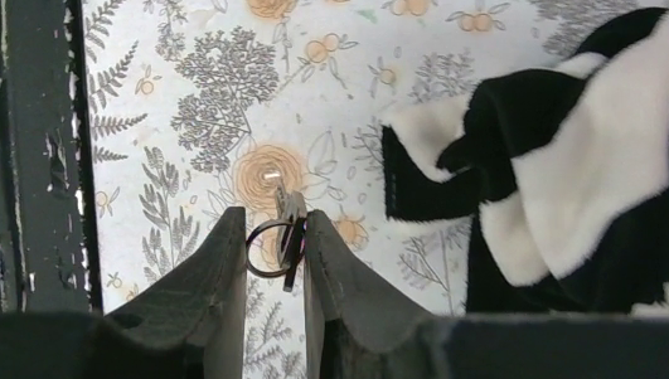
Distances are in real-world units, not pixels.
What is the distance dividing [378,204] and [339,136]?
4.4 centimetres

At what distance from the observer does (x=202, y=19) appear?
306 mm

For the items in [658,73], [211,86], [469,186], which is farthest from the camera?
[211,86]

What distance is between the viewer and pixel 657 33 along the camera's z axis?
0.244 meters

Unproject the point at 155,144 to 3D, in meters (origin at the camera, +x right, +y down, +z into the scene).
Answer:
(-0.107, -0.027, 0.314)

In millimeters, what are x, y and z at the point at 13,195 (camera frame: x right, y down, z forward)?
(-199, 4, 319)

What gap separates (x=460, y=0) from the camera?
0.985 feet

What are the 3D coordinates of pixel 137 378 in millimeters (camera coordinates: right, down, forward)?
(-16, 15, 43)

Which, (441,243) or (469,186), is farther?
(441,243)

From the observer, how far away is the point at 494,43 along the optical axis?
0.302 metres

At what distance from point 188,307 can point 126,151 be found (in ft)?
0.851

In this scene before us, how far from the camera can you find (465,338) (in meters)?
0.034

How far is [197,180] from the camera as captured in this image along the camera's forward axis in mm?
315

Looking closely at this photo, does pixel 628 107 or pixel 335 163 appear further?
pixel 335 163

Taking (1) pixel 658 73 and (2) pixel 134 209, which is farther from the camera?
(2) pixel 134 209

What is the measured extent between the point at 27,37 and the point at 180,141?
11.7 centimetres

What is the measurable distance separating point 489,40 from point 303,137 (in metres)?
0.115

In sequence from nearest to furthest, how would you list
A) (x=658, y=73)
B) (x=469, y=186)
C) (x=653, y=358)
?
(x=653, y=358) < (x=658, y=73) < (x=469, y=186)

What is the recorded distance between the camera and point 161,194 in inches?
12.48

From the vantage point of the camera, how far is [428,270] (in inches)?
12.43

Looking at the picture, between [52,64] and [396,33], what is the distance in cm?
20.6

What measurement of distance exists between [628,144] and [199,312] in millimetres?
212

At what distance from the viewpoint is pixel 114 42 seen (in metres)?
0.309
